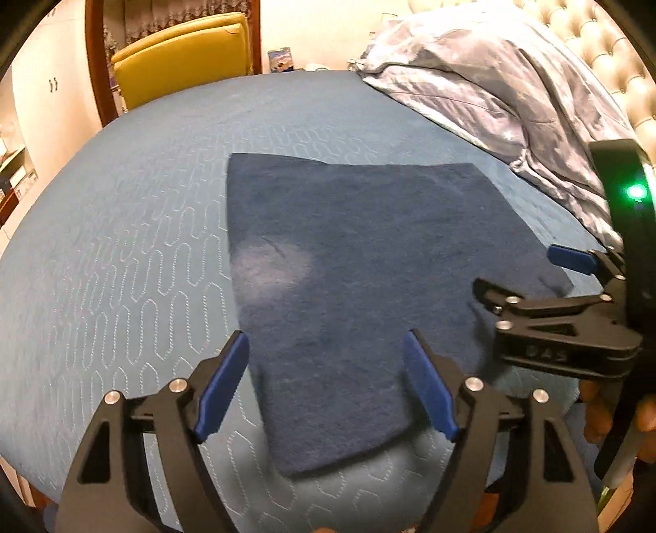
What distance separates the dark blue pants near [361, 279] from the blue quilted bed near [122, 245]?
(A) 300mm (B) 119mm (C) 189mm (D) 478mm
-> (A)
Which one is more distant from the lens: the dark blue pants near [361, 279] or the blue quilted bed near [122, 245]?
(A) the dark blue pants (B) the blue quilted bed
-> (B)
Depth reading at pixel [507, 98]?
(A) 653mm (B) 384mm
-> (B)
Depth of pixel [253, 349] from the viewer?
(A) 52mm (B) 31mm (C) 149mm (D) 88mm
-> (C)
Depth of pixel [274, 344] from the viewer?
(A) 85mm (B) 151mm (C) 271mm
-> (B)
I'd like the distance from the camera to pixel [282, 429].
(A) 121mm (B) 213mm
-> (A)
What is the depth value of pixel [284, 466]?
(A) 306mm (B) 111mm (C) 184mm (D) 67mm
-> (B)
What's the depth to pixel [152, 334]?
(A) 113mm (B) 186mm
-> (B)
